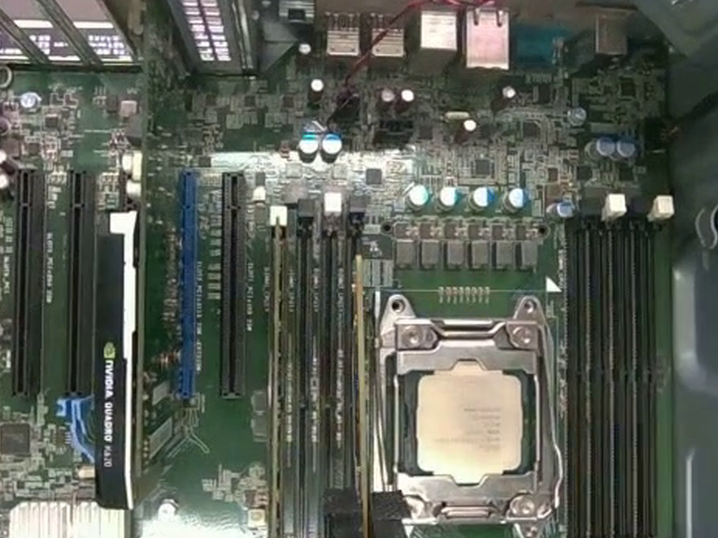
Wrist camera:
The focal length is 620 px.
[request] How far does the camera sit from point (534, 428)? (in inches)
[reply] 10.0
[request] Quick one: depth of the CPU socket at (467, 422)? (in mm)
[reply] 249
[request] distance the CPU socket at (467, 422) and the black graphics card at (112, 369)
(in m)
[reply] 0.141
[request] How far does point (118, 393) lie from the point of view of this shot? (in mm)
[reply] 175
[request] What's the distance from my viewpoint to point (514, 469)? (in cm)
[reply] 25.0
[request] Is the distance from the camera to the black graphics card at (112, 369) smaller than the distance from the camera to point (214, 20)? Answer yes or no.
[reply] Yes
